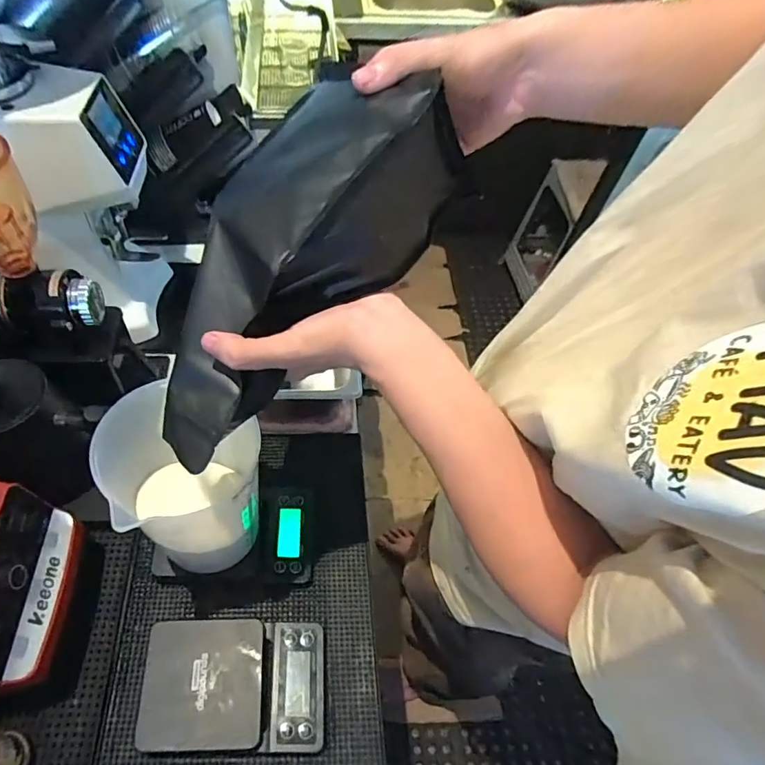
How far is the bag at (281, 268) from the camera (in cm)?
36.9
